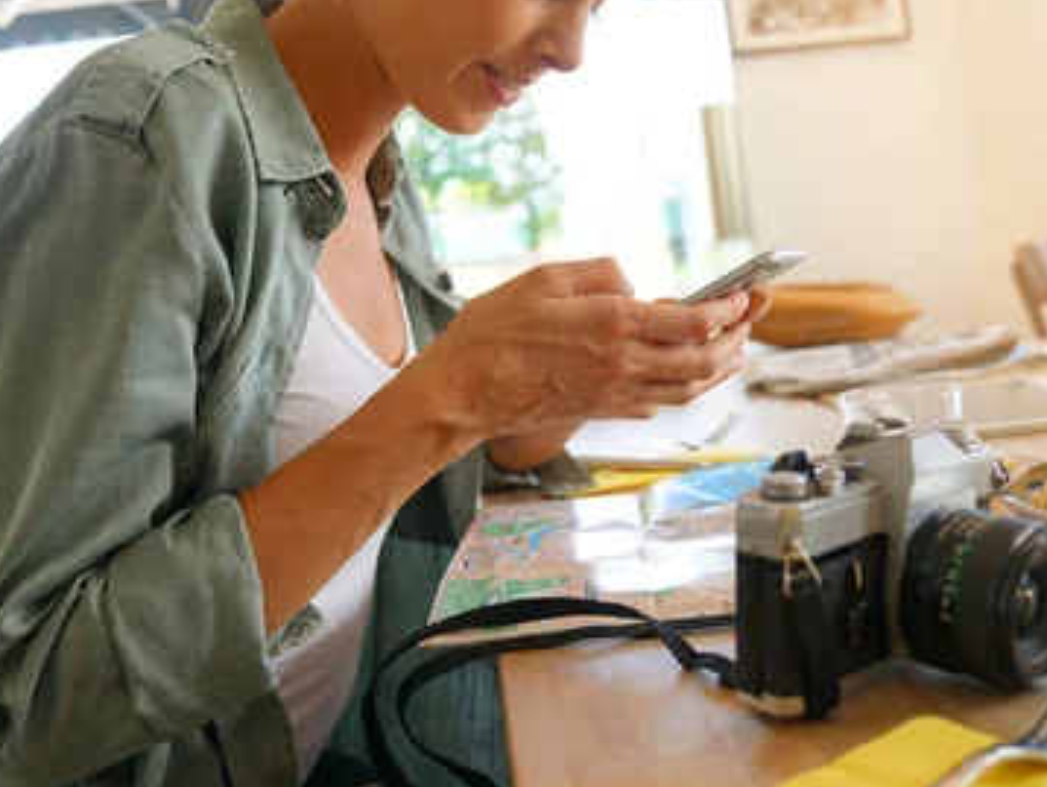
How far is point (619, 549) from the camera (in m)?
0.979
